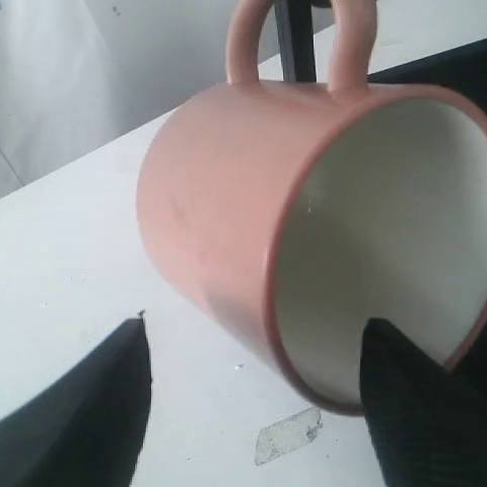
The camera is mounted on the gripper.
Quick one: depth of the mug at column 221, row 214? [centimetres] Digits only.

12

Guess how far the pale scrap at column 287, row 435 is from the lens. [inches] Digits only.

13

